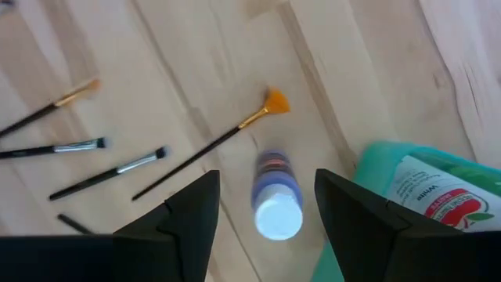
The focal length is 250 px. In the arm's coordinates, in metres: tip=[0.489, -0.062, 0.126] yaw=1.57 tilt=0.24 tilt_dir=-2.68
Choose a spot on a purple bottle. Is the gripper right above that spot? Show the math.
Purple bottle: pixel (275, 195)
Going straight down, the gripper lands at: (276, 140)
Error right in the image ≈ 0.001 m
Error up in the image ≈ -0.018 m
Image right, in the arm's axes = (cos(yaw), sin(yaw)) = (cos(1.57), sin(1.57)) = (0.001, 1.000)
Image up, in the arm's axes = (-sin(yaw), cos(yaw)) = (-1.000, 0.001)
Move = error right · image right + error up · image up = 0.001 · (0.001, 1.000) + (-0.018) · (-1.000, 0.001) = (0.018, 0.001) m
Goal = tip + move = (0.489, -0.062) + (0.018, 0.001) = (0.507, -0.061) m
Distance to move = √(0.018² + 0.001²) = 0.018 m
Lined up (within 0.02 m)? 0.018 < 0.02, so yes
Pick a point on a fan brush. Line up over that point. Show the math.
Fan brush: pixel (227, 135)
Going straight down, the gripper lands at: (276, 140)
Error right in the image ≈ -0.045 m
Error up in the image ≈ 0.004 m
Image right, in the arm's axes = (cos(yaw), sin(yaw)) = (cos(1.57), sin(1.57)) = (0.001, 1.000)
Image up, in the arm's axes = (-sin(yaw), cos(yaw)) = (-1.000, 0.001)
Move = error right · image right + error up · image up = -0.045 · (0.001, 1.000) + 0.004 · (-1.000, 0.001) = (-0.004, -0.045) m
Goal = tip + move = (0.489, -0.062) + (-0.004, -0.045) = (0.485, -0.107) m
Distance to move = √((-0.004)² + (-0.045)²) = 0.045 m
Lined up already (within 0.02 m)? 0.045 ≥ 0.02, so no
